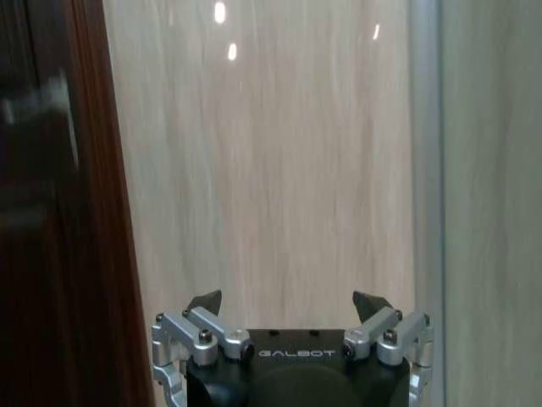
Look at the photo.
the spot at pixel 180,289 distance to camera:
55.4 centimeters
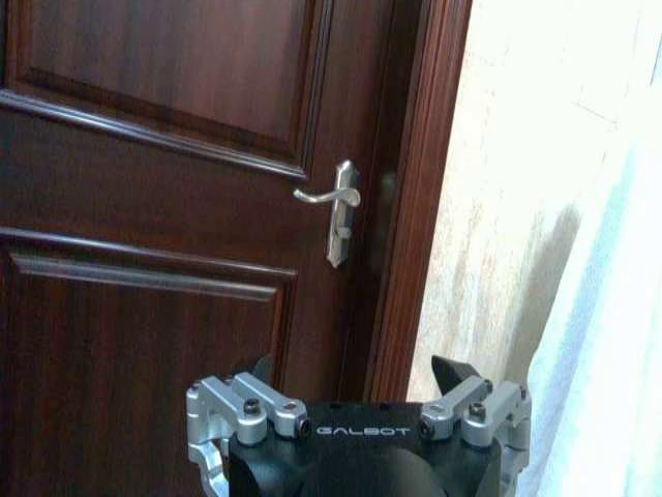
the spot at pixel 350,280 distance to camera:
62.0 centimeters
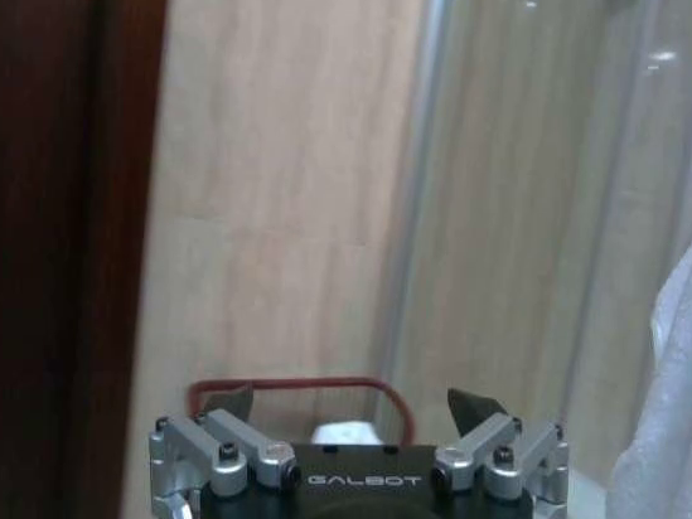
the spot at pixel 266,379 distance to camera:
69.2 centimeters
